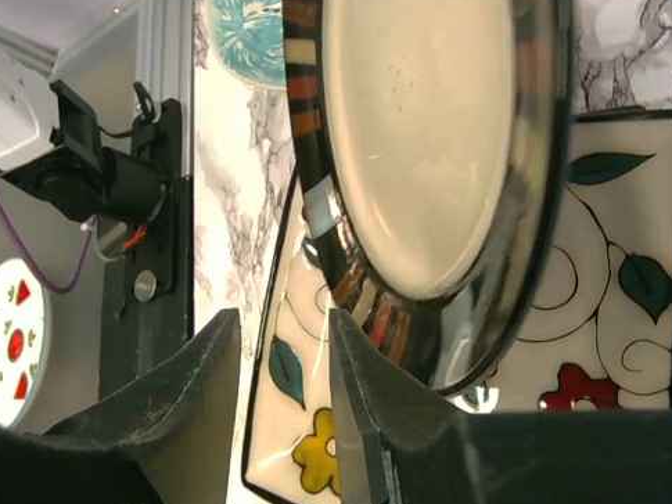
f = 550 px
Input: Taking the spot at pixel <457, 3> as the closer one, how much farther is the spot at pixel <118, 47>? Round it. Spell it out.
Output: forty-eight centimetres
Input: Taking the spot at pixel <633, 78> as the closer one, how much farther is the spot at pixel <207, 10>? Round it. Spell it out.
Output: thirteen centimetres
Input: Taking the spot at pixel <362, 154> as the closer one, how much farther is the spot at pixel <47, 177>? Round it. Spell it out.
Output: eighteen centimetres
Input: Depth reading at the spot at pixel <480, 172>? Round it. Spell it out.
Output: fourteen centimetres
